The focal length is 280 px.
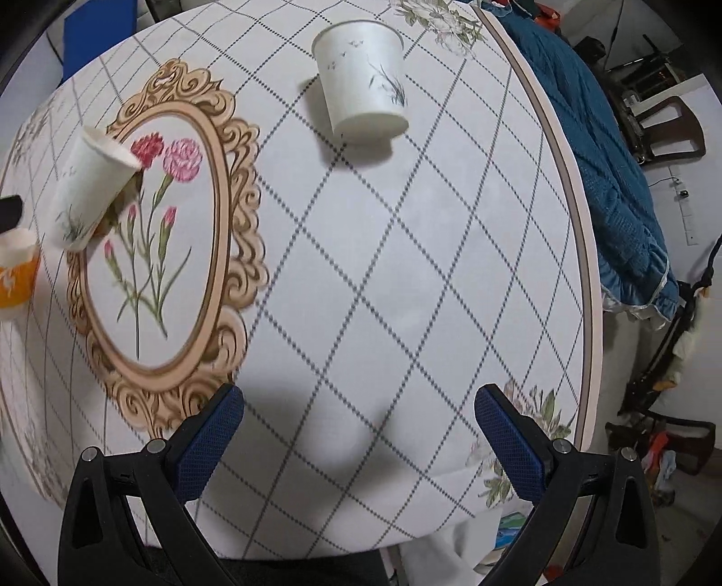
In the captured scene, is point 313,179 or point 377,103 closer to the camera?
point 377,103

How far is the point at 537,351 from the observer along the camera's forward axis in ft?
0.725

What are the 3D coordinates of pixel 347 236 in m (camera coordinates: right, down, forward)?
(-0.008, -0.049, 0.194)

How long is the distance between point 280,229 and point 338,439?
163 millimetres

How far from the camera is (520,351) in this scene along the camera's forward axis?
0.218 meters

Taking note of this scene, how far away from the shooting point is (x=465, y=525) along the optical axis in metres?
0.214

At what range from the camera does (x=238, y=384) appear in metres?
0.185

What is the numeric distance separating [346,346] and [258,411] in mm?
83

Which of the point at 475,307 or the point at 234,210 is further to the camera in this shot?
the point at 475,307

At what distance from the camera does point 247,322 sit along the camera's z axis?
0.608 feet

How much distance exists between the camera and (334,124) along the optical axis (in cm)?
16.1

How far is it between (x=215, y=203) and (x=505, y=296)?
0.245 m

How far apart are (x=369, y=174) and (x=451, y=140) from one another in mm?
87

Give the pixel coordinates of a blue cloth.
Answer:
(609, 157)

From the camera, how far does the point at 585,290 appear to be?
0.231 metres

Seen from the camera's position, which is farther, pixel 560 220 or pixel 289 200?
pixel 560 220

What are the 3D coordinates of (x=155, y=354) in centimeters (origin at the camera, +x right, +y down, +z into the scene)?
(-15.9, 3.9, 17.4)

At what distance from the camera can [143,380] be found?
0.171 m
